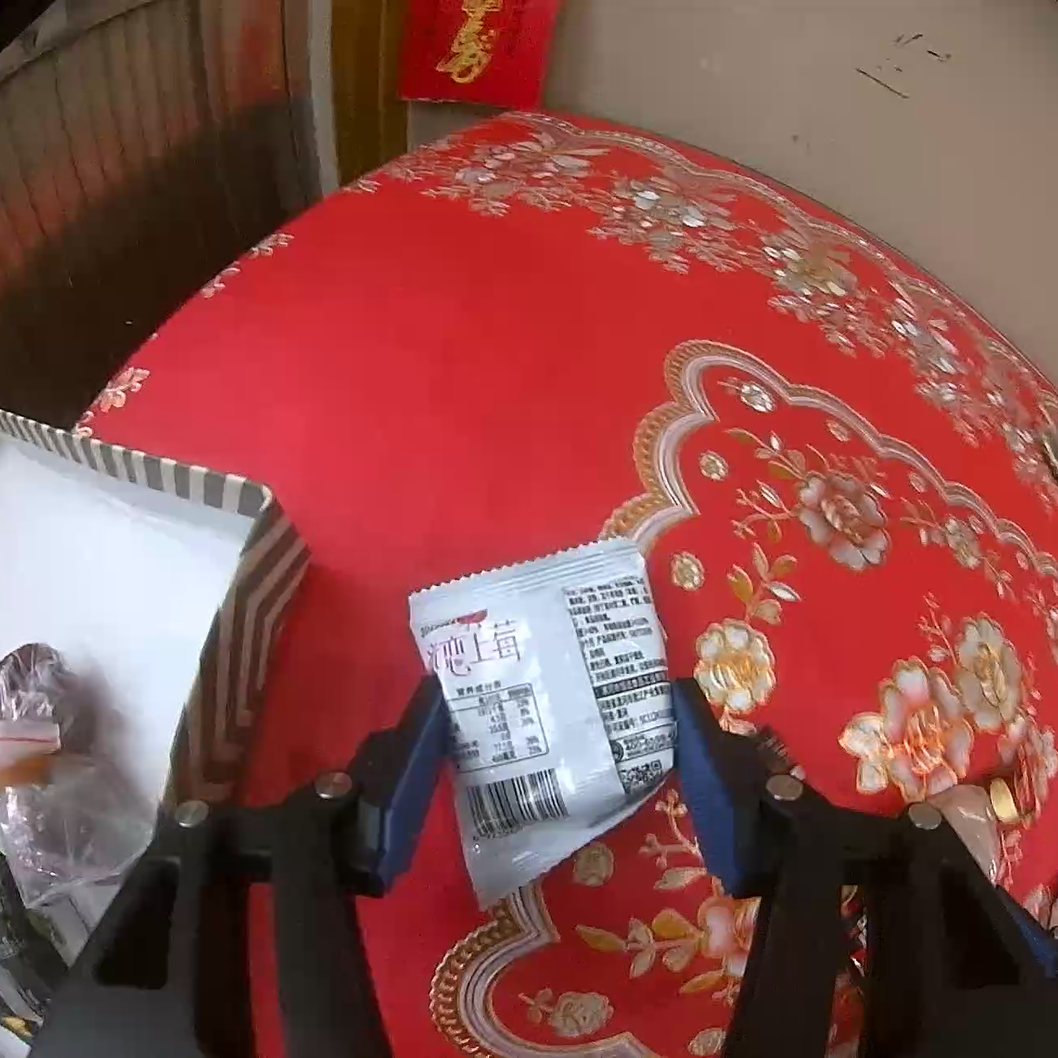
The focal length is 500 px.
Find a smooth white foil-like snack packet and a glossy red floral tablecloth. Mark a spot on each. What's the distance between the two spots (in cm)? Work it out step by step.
Smooth white foil-like snack packet: pixel (548, 692), depth ≈ 10.9 cm
Glossy red floral tablecloth: pixel (483, 391), depth ≈ 16.6 cm
Difference across the image ≈ 9.1 cm
Depth difference = 16.6 − 10.9 = 5.7 cm
Distance = √(difference across the image² + depth difference²) = √(9.1² + 5.7²) = 10.7 cm
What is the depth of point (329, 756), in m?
0.113
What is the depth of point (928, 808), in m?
0.061
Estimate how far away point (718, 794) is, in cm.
7.9
